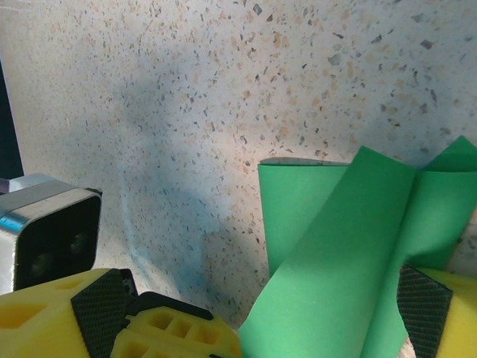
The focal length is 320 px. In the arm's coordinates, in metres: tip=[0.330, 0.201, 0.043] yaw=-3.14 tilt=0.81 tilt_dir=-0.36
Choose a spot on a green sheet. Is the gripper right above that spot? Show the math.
Green sheet: at (345, 226)
Going straight down, the gripper lands at: (299, 262)
Gap right in the image ≈ 0.014 m
Gap up in the image ≈ 0.015 m
Image right, in the arm's axes = (cos(yaw), sin(yaw)) = (cos(-3.14), sin(-3.14)) = (-1.000, -0.002)
Image up, in the arm's axes = (-sin(yaw), cos(yaw)) = (0.002, -1.000)
Move = gap right × image right + gap up × image up = 0.014 × (-1.000, -0.002) + 0.015 × (0.002, -1.000) = (-0.014, -0.015) m
New position = tip + move = (0.330, 0.201) + (-0.014, -0.015) = (0.316, 0.186) m
Length of the move = √((-0.014)² + (-0.015)²) = 0.021 m
Lined up (within 0.02 m)? 0.021 ≥ 0.02, so no
